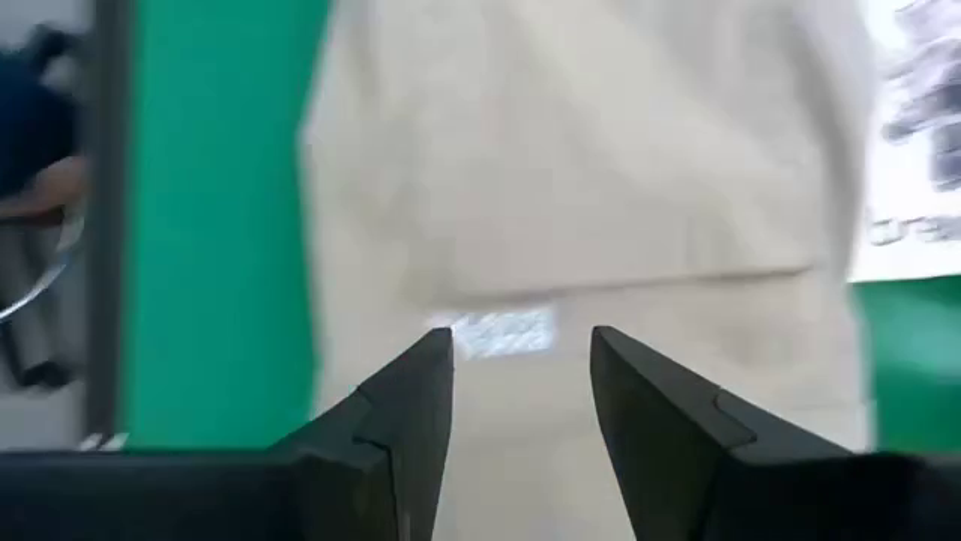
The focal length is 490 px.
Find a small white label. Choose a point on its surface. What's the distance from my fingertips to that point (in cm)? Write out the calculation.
Where the fingertips would meet: at (525, 353), depth: about 10.9 cm
Small white label: at (493, 331), depth: about 29.3 cm
Forward = object depth - fingertip depth = 29.3 - 10.9 = 18.4 cm
Right of the fingertips: about -0.2 cm
Down from the fingertips: about 1.8 cm
Straight-line distance = sqrt(forward^2 + right^2 + down^2) = sqrt(18.4^2 + (-0.2)^2 + 1.8^2) = 18.5 cm
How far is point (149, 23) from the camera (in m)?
0.25
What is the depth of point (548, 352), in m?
0.30
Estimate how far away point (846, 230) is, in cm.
34.9
